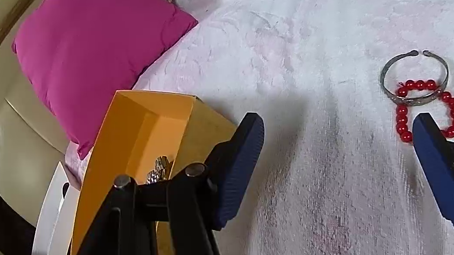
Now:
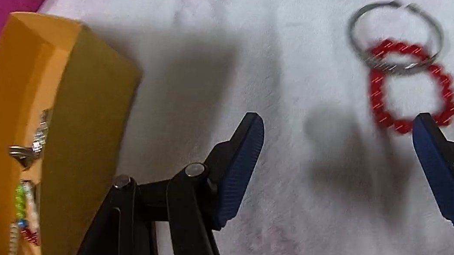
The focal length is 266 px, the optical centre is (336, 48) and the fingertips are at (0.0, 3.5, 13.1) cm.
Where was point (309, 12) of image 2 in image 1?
[353, 71]
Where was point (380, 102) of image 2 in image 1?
[404, 126]
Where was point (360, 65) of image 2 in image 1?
[390, 102]
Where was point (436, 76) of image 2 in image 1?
[446, 101]
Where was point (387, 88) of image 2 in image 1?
[409, 115]
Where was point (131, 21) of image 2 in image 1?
[223, 93]
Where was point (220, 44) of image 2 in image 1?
[293, 103]
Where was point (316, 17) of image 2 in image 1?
[358, 74]
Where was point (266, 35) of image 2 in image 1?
[325, 91]
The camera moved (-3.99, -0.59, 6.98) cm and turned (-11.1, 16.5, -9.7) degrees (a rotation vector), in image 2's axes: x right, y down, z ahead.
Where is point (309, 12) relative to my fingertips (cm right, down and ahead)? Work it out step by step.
Match in image 1: (353, 71)
Lens distortion: small
With the camera's turn undone = (353, 71) rotated by (11.1, -16.5, 9.7) degrees = (276, 15)
Parallax in x = 276 - 309 = -33 px
Pixels from centre = 276 - 336 = -60 px
Depth = (focal length * move right - pixels from centre * move ahead) / parallax = (266 * (-3.99) - (-60) * 6.98) / (-33) = (-1061.34 - (-418.8)) / (-33) = -642.54 / (-33) = 19.5 cm
Right of the camera = (x - centre x) * depth / focal length = (309 - 336) * 19.5 / 266 = -2.0 cm
Down from the camera = (y - centre y) * depth / focal length = (12 - 48) * 19.5 / 266 = -2.6 cm
Offset = (right, down, depth) - fingertips = (-2.0, -2.6, 19.5) - (0.0, 3.5, 13.1) = (-2.0, -6.1, 6.4) cm
If I closed now, would that point be between the fingertips? no
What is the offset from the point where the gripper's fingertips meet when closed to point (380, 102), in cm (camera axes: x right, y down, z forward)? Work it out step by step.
Match in image 1: (404, 126)
Lens distortion: small
With the camera's turn undone = (404, 126) rotated by (11.1, -16.5, 9.7) degrees = (316, 74)
Parallax in x = 316 - 380 = -64 px
Pixels from centre = 316 - 336 = -20 px
Depth = (focal length * move right - pixels from centre * move ahead) / parallax = (266 * (-3.99) - (-20) * 6.98) / (-64) = (-1061.34 - (-139.6)) / (-64) = -921.74 / (-64) = 14.4 cm
Right of the camera = (x - centre x) * depth / focal length = (380 - 336) * 14.4 / 266 = 2.4 cm
Down from the camera = (y - centre y) * depth / focal length = (102 - 48) * 14.4 / 266 = 2.9 cm
Offset = (right, down, depth) - fingertips = (2.4, 2.9, 14.4) - (0.0, 3.5, 13.1) = (2.4, -0.6, 1.3) cm
If I closed now, would that point be between the fingertips? maybe
